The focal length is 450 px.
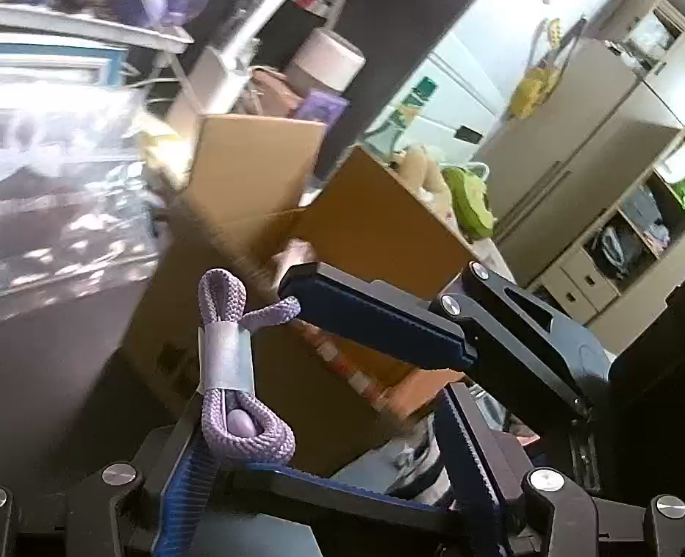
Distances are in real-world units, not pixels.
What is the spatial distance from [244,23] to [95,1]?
0.186m

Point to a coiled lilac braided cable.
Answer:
[225,361]

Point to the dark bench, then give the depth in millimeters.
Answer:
(34, 361), 238 millimeters

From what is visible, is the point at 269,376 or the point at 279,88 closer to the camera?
the point at 269,376

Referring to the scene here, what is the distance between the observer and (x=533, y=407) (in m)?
0.135

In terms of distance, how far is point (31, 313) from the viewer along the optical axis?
25.7 centimetres

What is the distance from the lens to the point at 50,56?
0.838 feet

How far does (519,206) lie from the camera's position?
2661 mm

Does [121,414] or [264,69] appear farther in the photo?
[264,69]

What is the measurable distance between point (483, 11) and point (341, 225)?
3.950 feet

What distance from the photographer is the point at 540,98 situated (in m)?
2.316

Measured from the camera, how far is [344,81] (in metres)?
0.614

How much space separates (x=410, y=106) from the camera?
50.7 cm

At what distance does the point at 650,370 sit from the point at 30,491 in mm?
294

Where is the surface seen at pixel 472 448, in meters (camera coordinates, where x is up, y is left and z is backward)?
(-0.037, -0.028, -0.090)

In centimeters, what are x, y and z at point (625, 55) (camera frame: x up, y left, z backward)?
(134.5, -174.0, -211.7)

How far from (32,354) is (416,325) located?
0.253 metres

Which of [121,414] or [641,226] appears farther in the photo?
[641,226]

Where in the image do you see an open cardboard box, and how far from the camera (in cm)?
[248, 170], 26.5 cm

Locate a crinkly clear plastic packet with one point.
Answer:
(12, 192)

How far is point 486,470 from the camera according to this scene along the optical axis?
3.27 inches
